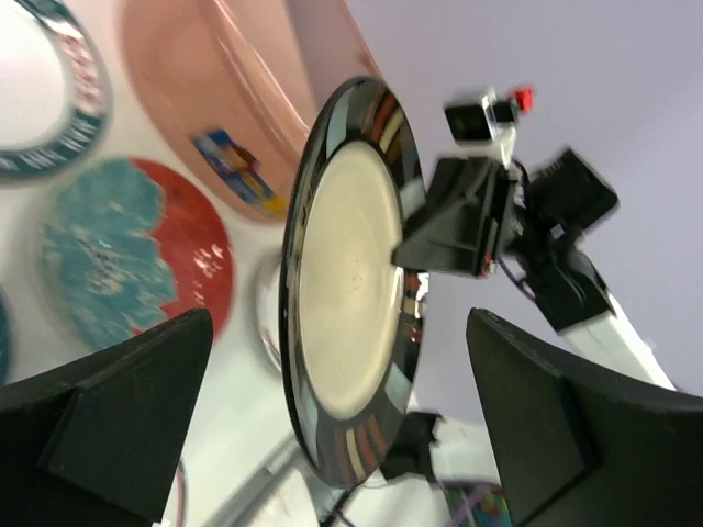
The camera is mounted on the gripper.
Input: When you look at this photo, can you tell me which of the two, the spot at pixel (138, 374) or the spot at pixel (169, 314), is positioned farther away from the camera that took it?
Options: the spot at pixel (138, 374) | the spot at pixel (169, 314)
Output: the spot at pixel (169, 314)
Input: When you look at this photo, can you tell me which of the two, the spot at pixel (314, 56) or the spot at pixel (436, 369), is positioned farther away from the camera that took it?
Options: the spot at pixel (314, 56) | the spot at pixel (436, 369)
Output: the spot at pixel (436, 369)
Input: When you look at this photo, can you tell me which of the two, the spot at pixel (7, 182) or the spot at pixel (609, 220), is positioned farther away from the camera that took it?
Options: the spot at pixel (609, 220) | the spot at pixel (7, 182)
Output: the spot at pixel (609, 220)
